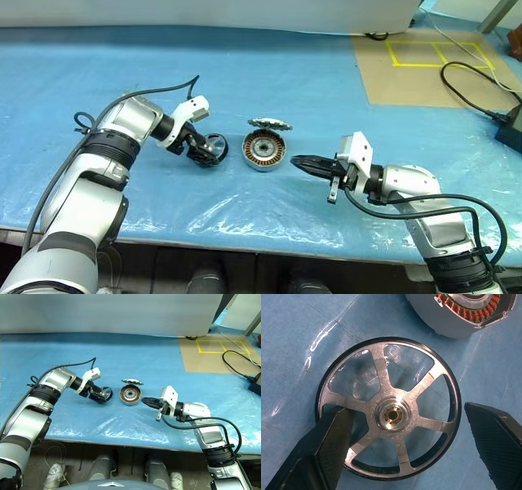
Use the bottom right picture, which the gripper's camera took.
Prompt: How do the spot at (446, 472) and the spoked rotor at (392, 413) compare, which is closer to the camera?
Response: the spoked rotor at (392, 413)

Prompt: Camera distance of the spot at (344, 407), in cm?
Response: 8.9 cm

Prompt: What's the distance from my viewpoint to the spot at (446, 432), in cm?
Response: 9.4 cm

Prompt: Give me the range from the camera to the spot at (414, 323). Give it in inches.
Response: 5.3 in

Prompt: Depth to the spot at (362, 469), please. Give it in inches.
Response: 3.6 in

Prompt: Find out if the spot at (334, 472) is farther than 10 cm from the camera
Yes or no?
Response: no

